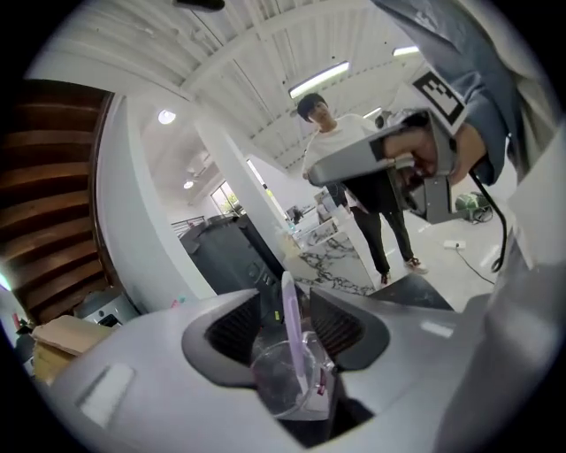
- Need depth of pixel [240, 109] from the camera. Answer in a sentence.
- Along the camera's viewing axis, pixel [240, 109] is 1.62 m out.
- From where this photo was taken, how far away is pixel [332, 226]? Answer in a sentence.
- The z-distance from the camera to pixel [332, 226] is 1.04 m.
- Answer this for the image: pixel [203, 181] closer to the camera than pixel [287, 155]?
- no
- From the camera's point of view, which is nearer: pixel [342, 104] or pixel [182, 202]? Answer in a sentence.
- Of the two, pixel [342, 104] and pixel [182, 202], the one nearest the camera is pixel [342, 104].
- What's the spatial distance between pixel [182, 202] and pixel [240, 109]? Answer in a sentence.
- Between pixel [182, 202] and pixel [240, 109], the distance is 5.82 m.
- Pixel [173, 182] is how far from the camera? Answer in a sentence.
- The depth of pixel [173, 182] is 4.57 m.
